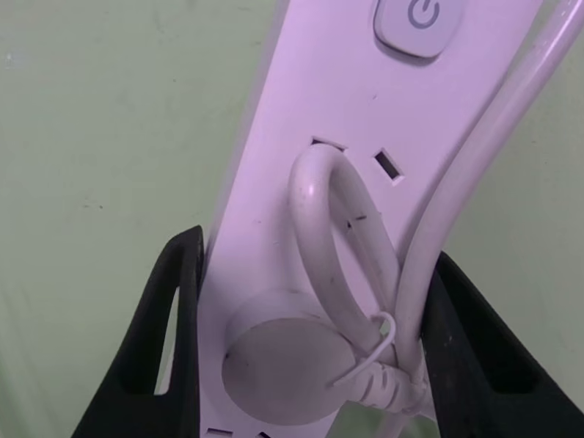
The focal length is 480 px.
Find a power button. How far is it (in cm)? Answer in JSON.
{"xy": [414, 23], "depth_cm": 10.0}
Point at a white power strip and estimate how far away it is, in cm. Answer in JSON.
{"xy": [362, 97], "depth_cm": 10.6}
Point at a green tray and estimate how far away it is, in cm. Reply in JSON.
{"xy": [56, 107], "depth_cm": 17.3}
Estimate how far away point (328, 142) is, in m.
0.110
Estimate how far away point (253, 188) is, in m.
0.114
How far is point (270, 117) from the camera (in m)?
0.109
